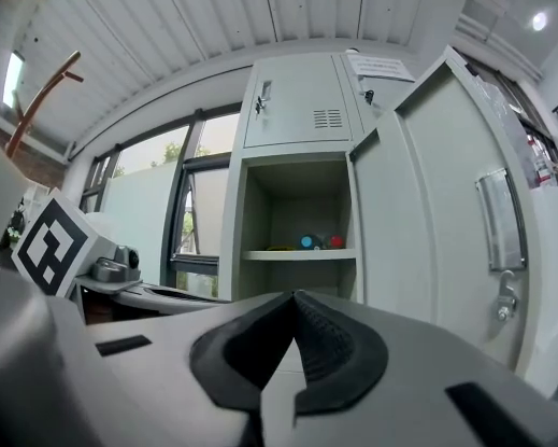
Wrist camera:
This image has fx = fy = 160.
Q: What distance separates the surface at (x=197, y=87) from the camera?
A: 120 cm
Q: What distance separates the surface at (x=215, y=161) from the camera?
A: 123 cm
Q: What distance separates the surface at (x=339, y=225) from the camera?
A: 59 cm
Q: What distance separates the surface at (x=372, y=77) from the camera?
A: 34 cm
Q: What distance separates the surface at (x=192, y=151) from the camera?
A: 138 cm
Q: What distance separates the surface at (x=311, y=178) from the camera?
A: 50 cm
Q: At what distance from the camera does the surface at (x=162, y=263) appear?
A: 115 cm
